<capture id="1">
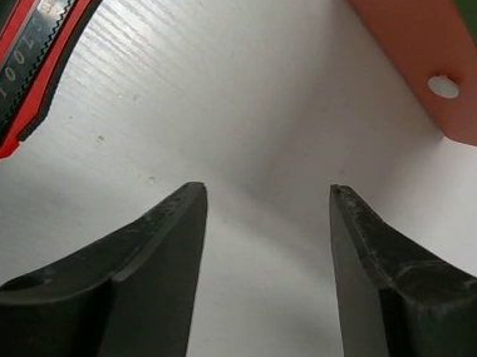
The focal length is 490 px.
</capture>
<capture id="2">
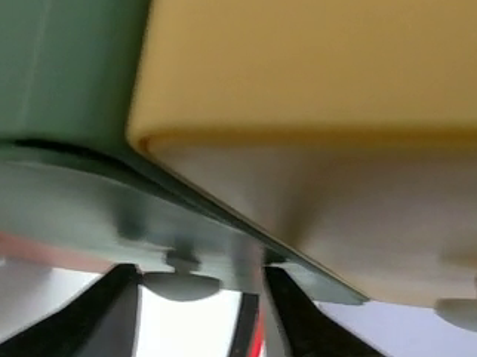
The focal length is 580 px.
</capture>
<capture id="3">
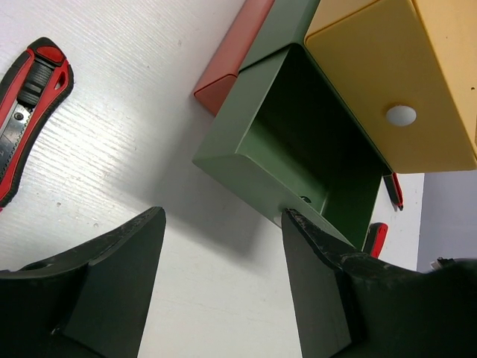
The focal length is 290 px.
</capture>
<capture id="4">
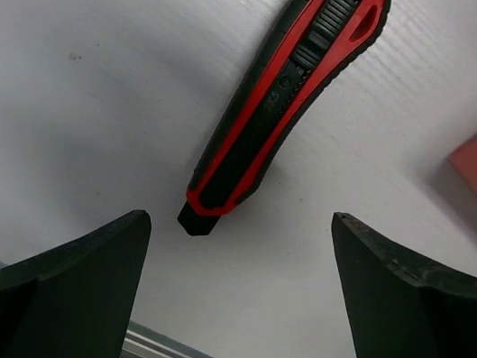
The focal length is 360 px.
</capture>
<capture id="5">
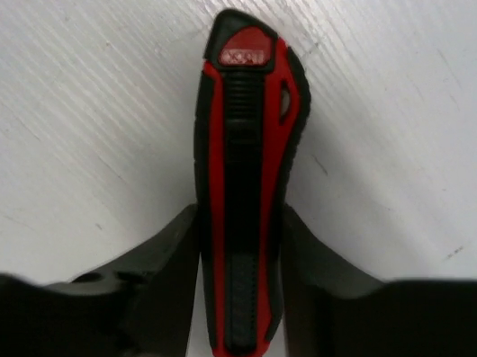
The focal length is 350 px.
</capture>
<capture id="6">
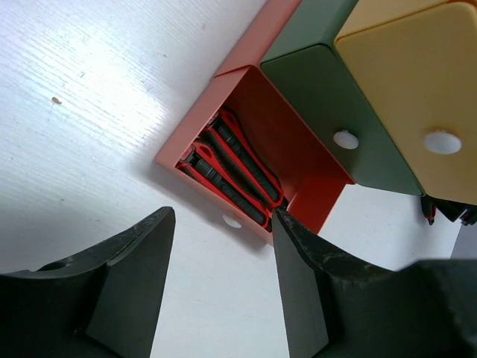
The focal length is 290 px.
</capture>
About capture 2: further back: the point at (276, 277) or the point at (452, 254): the point at (276, 277)
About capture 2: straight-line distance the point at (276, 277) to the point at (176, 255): 0.029 m
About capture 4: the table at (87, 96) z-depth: 0.174 m
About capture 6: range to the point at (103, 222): 0.260 m
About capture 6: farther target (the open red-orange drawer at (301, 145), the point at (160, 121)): the open red-orange drawer at (301, 145)
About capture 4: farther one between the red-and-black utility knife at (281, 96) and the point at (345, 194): the point at (345, 194)
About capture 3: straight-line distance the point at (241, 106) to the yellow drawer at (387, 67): 0.109 m
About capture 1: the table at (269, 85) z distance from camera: 0.282 m
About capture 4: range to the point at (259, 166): 0.175 m
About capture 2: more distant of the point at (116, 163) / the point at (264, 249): the point at (264, 249)
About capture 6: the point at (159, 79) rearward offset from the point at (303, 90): 0.040 m
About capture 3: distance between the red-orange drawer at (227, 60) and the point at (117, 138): 0.130 m
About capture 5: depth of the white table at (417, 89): 0.128 m
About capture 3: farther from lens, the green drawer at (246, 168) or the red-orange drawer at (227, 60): the red-orange drawer
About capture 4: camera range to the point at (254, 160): 0.173 m
